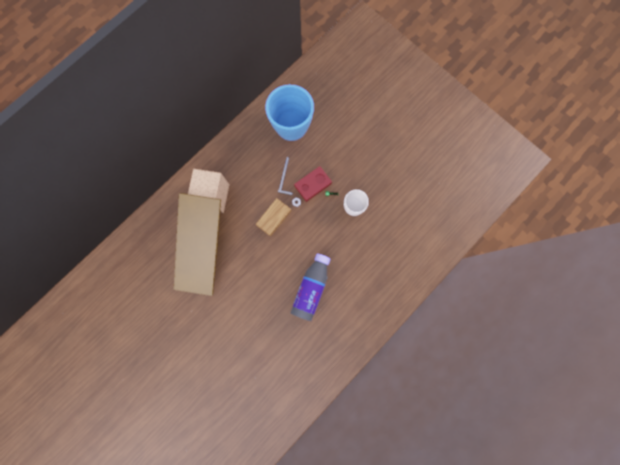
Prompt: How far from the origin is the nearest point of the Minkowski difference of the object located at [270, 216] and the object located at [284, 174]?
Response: 1.7 cm

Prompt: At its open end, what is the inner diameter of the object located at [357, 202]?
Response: 4.6 cm

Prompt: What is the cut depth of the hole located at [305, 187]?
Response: 0.5 cm

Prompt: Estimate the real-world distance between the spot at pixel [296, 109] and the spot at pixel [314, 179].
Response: 16.9 cm

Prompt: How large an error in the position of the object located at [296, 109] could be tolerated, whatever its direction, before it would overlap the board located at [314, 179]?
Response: 7.9 cm

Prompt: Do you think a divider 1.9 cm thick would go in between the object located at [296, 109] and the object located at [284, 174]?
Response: yes

